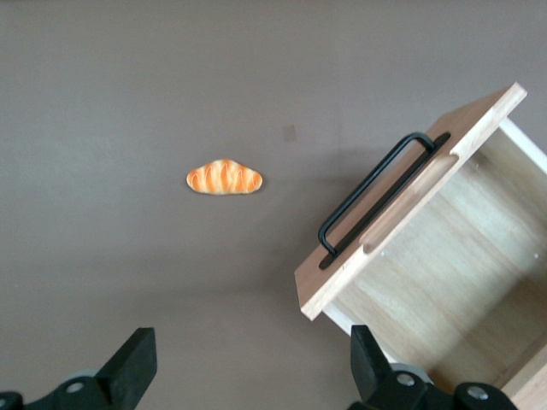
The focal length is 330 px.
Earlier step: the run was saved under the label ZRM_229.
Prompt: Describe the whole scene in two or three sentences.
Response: The view looks down on a mostly bare grey surface with a striped croissant lying on it. On the right is an open, empty-looking wooden drawer, set at an angle, with a black handle on its front. Two dark gripper parts reach in from the bottom edge.

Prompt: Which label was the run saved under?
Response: ZRM_229

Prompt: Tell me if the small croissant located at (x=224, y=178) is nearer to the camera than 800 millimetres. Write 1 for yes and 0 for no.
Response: 1

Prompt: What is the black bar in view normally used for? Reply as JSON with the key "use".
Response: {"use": "gripping to pull open or push shut"}

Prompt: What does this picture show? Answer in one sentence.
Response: A small orange and cream striped croissant lies on a plain grey surface near an open wooden drawer with a black handle, with dark gripper parts at the bottom edge.

